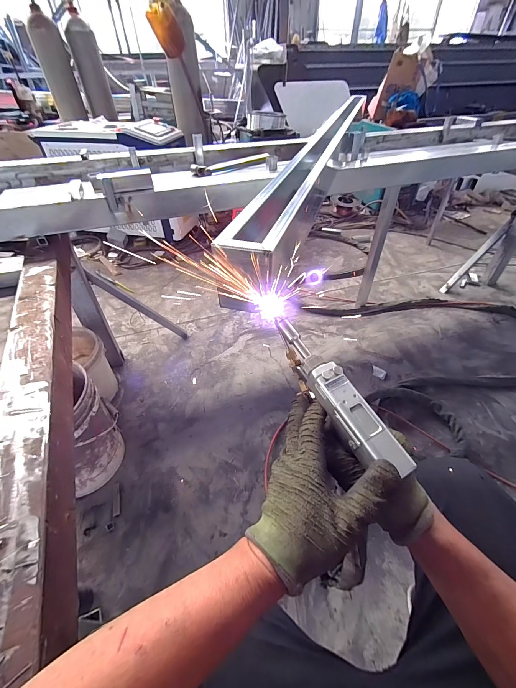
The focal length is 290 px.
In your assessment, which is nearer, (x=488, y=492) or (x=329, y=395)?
(x=329, y=395)

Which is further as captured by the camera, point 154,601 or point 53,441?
point 53,441

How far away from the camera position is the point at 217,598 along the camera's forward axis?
9.21 inches

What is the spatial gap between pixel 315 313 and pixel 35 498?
4.573ft

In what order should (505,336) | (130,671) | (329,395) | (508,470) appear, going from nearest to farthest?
1. (130,671)
2. (329,395)
3. (508,470)
4. (505,336)

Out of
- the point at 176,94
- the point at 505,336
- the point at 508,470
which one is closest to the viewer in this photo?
the point at 508,470

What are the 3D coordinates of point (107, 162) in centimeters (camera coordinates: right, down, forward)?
(-54.0, -64.8, 104.3)

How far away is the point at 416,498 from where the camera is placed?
317 millimetres

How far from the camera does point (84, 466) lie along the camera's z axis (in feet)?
2.805

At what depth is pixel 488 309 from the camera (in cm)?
159.4

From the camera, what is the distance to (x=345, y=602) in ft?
2.463

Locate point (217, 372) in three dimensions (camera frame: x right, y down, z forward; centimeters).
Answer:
(-18.0, 12.9, 129.4)

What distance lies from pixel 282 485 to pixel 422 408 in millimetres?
1059

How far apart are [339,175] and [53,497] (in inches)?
102.12

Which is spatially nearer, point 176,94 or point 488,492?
point 488,492

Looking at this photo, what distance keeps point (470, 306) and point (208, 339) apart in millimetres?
1460

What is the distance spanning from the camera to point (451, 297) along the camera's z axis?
1674 mm

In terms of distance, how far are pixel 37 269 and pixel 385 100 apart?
2449 mm

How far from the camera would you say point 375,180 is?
7.655ft

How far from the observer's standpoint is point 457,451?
40.17 inches

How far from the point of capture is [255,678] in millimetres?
425

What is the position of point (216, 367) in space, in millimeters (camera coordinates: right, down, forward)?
(-188, 107, 1317)

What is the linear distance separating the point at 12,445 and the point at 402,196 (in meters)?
2.770
